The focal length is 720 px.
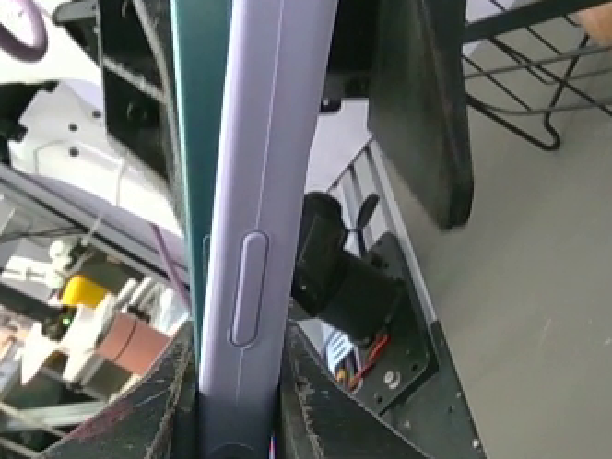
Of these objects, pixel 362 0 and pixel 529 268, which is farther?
pixel 529 268

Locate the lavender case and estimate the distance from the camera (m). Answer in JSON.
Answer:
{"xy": [271, 157], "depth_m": 0.092}

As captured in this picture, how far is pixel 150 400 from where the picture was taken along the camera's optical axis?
9.7cm

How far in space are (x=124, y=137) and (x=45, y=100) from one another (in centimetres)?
35.2

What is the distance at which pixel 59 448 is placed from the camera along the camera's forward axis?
0.082 metres

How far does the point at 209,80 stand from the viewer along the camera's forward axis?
0.098 meters

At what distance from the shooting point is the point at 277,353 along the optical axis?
0.340 feet

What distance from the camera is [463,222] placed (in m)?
0.168

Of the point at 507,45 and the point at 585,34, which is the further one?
the point at 507,45

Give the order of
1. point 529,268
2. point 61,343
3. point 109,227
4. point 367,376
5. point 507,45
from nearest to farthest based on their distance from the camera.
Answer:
point 529,268
point 367,376
point 507,45
point 109,227
point 61,343

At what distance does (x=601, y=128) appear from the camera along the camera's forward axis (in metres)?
0.521

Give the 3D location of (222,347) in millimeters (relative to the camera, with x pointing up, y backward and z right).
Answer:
(-17, -101, -12)

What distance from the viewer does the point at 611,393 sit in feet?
1.297

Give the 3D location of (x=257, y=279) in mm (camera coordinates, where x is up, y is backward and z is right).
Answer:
(-7, -98, -7)

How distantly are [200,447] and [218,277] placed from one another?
2.5 cm

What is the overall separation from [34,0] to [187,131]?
1.087 feet

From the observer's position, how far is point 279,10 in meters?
0.086

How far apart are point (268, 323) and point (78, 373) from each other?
1.492m
